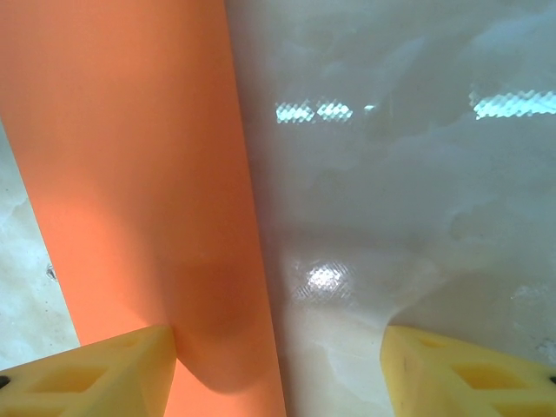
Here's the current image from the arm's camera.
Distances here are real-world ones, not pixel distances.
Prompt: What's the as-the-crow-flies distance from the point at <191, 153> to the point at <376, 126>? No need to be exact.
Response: 41 mm

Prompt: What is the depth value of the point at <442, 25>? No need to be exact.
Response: 63 mm

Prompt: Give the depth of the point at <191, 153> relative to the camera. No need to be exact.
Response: 76 mm

